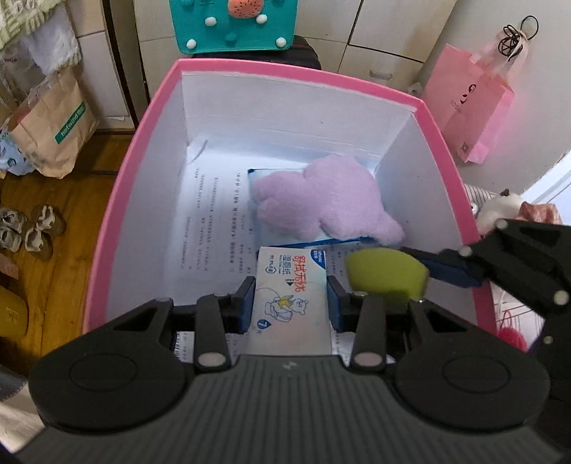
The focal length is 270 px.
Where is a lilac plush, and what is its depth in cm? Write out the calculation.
Pixel: (335, 197)
Endpoints: (253, 195), (381, 201)
Span in pixels = √((381 − 253)² + (201 − 195)²) = 128 px
True span ≈ 10.3 cm
Distance from the camera = focal length × true span / span in pixels = 270 × 10.3 / 128 = 21.7 cm
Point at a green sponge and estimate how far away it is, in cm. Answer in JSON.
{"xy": [389, 273], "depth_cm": 12.8}
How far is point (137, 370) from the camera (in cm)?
4.8
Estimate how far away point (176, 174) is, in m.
0.210
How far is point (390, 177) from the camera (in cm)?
24.5
